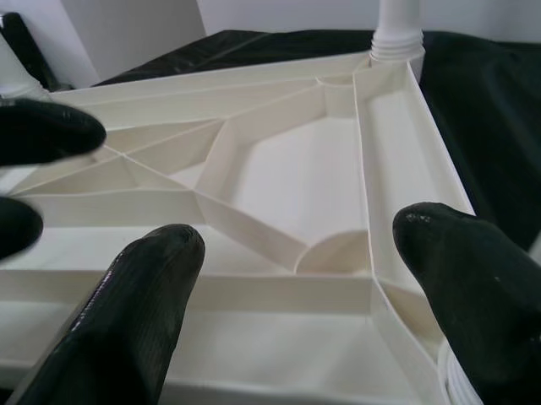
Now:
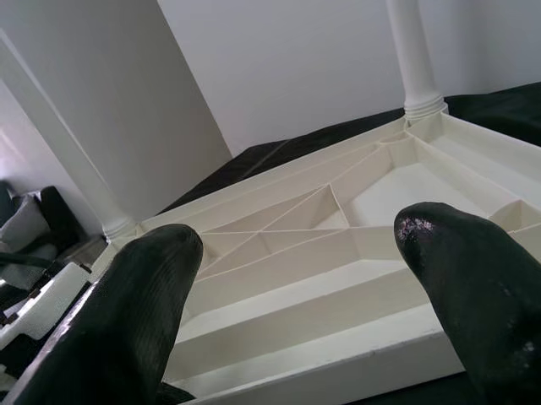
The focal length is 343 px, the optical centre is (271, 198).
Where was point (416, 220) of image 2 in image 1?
on the gripper
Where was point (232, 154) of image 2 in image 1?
[207, 31]
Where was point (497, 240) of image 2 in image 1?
on the gripper
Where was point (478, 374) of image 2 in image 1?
on the gripper
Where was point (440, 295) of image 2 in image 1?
on the gripper
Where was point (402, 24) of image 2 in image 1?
out of view
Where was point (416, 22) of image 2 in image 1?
out of view
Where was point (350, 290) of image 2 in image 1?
hidden
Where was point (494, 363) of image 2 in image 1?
on the gripper
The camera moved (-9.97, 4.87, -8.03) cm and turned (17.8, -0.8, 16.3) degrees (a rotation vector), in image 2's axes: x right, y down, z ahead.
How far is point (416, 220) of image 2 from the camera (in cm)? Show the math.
Match in image 1: it moves with the camera, so can't triangulate
Estimated depth ≈ 9.1 cm
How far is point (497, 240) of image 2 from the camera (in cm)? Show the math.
Match in image 1: it moves with the camera, so can't triangulate
Estimated depth ≈ 6.9 cm
